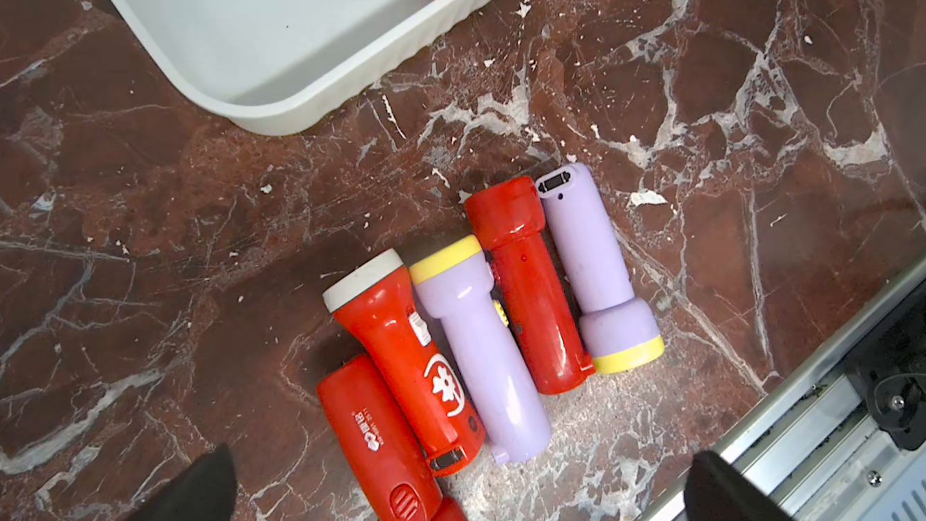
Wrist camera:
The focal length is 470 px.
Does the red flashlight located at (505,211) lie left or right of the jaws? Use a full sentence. For alignment with the red flashlight located at (505,211), the direction of travel is right.
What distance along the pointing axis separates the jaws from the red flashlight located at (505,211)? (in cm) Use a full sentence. The axial distance from the jaws to the red flashlight located at (505,211) is 18.4 cm.
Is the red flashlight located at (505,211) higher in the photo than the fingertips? Yes.
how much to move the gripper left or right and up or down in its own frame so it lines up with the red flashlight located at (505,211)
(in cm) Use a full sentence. The sideways and vertical offset from the gripper's axis to the red flashlight located at (505,211) is 2.8 cm right and 3.7 cm down.
